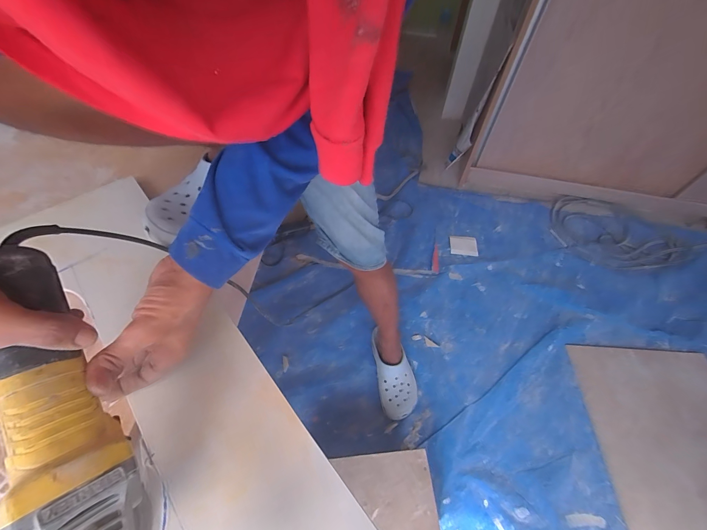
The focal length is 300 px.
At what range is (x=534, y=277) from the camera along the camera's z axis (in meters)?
1.21

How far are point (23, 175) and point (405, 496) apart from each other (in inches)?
39.36

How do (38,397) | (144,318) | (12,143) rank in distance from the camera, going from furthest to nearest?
(12,143)
(144,318)
(38,397)

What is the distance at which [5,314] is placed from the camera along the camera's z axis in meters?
0.21

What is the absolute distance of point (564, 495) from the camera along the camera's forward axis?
2.638 ft

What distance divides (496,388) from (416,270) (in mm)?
498

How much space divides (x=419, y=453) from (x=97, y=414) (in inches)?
25.46

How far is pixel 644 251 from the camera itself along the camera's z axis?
1344mm

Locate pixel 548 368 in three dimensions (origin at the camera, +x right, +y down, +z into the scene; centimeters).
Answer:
(66.2, 35.1, 100.5)

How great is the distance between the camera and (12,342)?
0.21m

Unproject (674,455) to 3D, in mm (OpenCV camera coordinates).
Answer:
(970, 576, 895)

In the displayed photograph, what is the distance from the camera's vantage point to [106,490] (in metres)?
0.21

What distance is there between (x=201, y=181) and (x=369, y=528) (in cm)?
50.3

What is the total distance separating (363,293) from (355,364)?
0.32m

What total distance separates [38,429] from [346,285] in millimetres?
931

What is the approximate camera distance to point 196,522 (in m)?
0.28

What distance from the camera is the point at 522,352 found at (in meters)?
1.03

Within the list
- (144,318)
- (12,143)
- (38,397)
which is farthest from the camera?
(12,143)

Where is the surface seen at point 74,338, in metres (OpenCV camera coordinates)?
(-0.220, 0.058, 0.234)

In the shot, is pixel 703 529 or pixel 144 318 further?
pixel 703 529

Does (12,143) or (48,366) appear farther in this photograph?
(12,143)

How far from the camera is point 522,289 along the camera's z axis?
1154 mm
